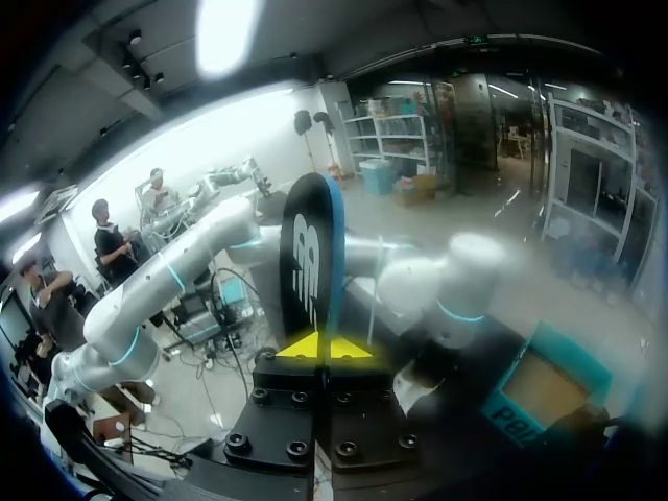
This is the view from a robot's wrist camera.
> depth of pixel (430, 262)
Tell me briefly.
The estimated depth of pixel (430, 262) from the camera is 32.7 centimeters.
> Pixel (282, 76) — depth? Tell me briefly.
The distance from the camera to pixel (282, 76) is 349.4 centimeters.
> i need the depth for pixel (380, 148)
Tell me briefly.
From the viewpoint of this photo, pixel (380, 148) is 388.1 centimeters away.
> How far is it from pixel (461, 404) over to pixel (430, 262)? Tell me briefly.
The direct distance between pixel (461, 404) and pixel (430, 262) works out to 48.4 centimeters.
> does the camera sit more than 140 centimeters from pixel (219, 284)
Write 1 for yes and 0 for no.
1
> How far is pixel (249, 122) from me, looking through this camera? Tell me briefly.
The camera is separated from pixel (249, 122) by 363.2 centimeters.
